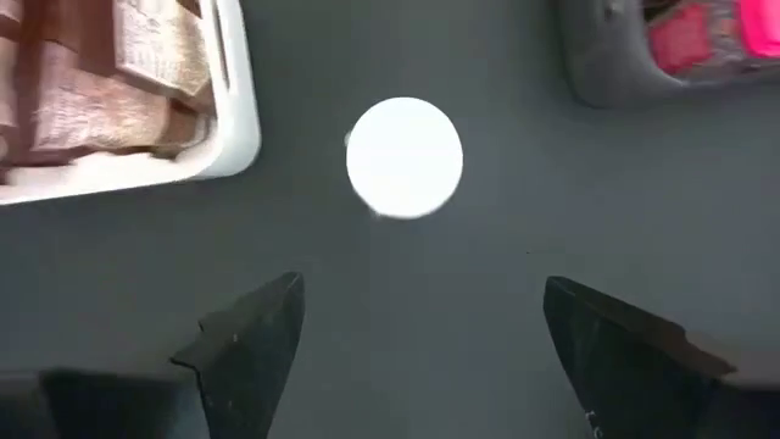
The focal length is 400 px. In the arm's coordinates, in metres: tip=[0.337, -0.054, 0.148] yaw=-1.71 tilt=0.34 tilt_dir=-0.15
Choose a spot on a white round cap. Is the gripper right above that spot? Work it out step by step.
White round cap: at (405, 151)
Going straight down, the gripper lands at: (407, 246)
Offset right in the picture ≈ -0.006 m
Offset up in the picture ≈ 0.044 m
Picture right, in the arm's axes = (cos(yaw), sin(yaw)) = (cos(-1.71), sin(-1.71)) = (-0.139, -0.990)
Picture up, in the arm's axes = (-sin(yaw), cos(yaw)) = (0.990, -0.139)
Move = offset right × picture right + offset up × picture up = -0.006 × (-0.139, -0.990) + 0.044 × (0.990, -0.139) = (0.044, 0.000) m
New position = tip + move = (0.337, -0.054) + (0.044, 0.000) = (0.381, -0.054) m
Distance to move = √(0.044² + 0.000²) = 0.044 m
Lined up (within 0.02 m)? 0.044 ≥ 0.02, so no
